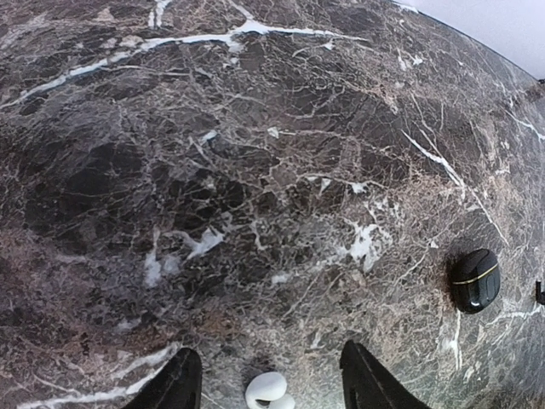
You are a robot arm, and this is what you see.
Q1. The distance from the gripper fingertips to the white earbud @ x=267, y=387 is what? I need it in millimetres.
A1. 46 mm.

